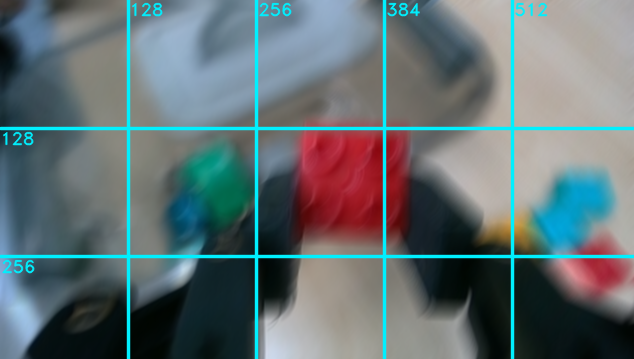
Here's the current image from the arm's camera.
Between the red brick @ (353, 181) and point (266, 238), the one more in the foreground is point (266, 238).
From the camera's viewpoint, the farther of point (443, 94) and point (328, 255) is point (443, 94).
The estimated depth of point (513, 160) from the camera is 0.285 m.
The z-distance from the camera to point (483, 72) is 0.168 m.
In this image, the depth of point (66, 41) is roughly 0.368 m.
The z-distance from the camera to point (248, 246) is 0.072 m.
